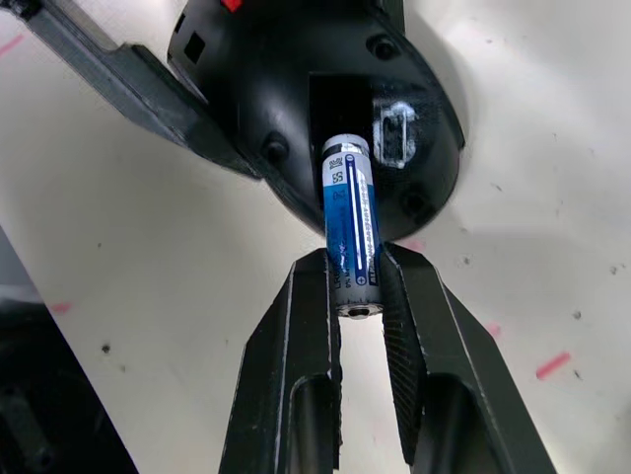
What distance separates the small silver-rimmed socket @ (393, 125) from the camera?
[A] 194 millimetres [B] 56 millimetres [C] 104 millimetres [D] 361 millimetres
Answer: [C]
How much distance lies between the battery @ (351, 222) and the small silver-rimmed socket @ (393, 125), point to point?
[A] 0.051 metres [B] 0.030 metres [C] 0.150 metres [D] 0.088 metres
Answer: [B]
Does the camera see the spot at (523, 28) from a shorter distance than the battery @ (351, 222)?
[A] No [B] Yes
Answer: [A]
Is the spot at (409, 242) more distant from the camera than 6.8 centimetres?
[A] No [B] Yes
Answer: [B]
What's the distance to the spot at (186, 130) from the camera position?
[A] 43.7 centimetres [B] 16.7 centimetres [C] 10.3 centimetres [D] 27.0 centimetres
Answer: [C]
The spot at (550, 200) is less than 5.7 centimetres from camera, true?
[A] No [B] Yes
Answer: [A]
